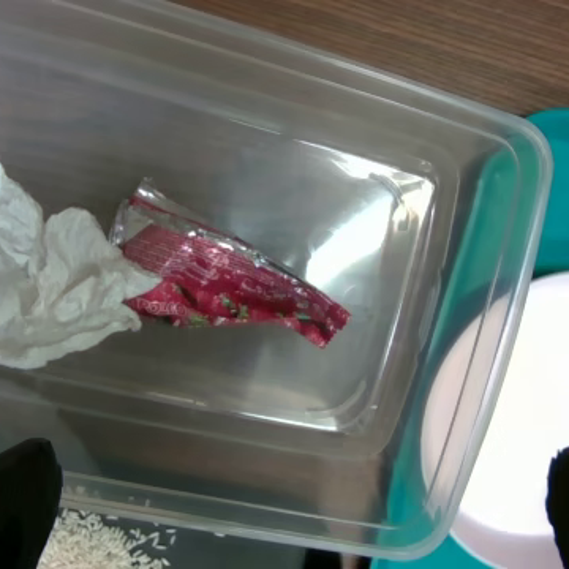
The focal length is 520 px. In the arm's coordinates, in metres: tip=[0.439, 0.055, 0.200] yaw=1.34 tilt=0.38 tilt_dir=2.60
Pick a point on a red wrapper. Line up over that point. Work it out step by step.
Red wrapper: pixel (226, 286)
Going straight down, the gripper lands at: (262, 320)
Offset right in the picture ~ -0.018 m
Offset up in the picture ~ 0.017 m
Picture right, in the arm's axes = (cos(yaw), sin(yaw)) = (cos(1.34), sin(1.34)) = (0.229, 0.973)
Picture up, in the arm's axes = (-sin(yaw), cos(yaw)) = (-0.973, 0.229)
Move = offset right * picture right + offset up * picture up = -0.018 * (0.229, 0.973) + 0.017 * (-0.973, 0.229) = (-0.021, -0.014) m
Goal = tip + move = (0.439, 0.055) + (-0.021, -0.014) = (0.418, 0.041) m
Length of the move = sqrt((-0.021)**2 + (-0.014)**2) = 0.025 m
Already lined up (within 0.02 m)? 0.025 >= 0.02, so no
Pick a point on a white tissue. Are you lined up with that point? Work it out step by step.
White tissue: pixel (57, 278)
Going straight down, the gripper lands at: (262, 320)
Offset right in the picture ~ -0.096 m
Offset up in the picture ~ 0.023 m
Picture right, in the arm's axes = (cos(yaw), sin(yaw)) = (cos(1.34), sin(1.34)) = (0.229, 0.973)
Picture up, in the arm's axes = (-sin(yaw), cos(yaw)) = (-0.973, 0.229)
Move = offset right * picture right + offset up * picture up = -0.096 * (0.229, 0.973) + 0.023 * (-0.973, 0.229) = (-0.044, -0.088) m
Goal = tip + move = (0.439, 0.055) + (-0.044, -0.088) = (0.395, -0.033) m
Length of the move = sqrt((-0.044)**2 + (-0.088)**2) = 0.098 m
Lined up (within 0.02 m)? 0.098 >= 0.02, so no
